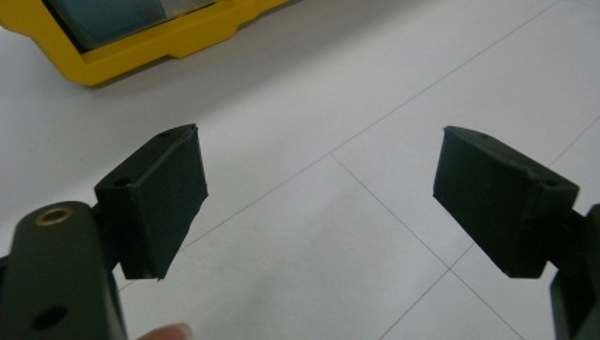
- What's the depth of the point at column 278, row 213 in this frame (cm)? Don't use digits.
- seventeen centimetres
- Distance of the point at column 65, row 284 from camera < 3.3 centimetres? (yes/no)
- no
- I want to know how far the point at column 278, row 213 is from the point at column 246, row 82. (Unit: cm) Don't use digits.
- eleven centimetres
- is the point at column 480, row 286 further away than 20 centimetres from cam
(yes/no)
- no
- how far away is the point at column 246, row 82 from the camera in this shot
(Unit: cm) Don't use digits.
- twenty-three centimetres
- depth from camera for the point at column 323, row 70
(Unit: cm) Don't use digits.
- twenty-four centimetres
- How far from the camera would you say the point at column 470, row 118 is (cm)? Don't use digits.
- twenty-one centimetres
- Estimate the distance from the camera to the point at column 576, row 33. (Unit: cm) Don't use digits.
- twenty-seven centimetres
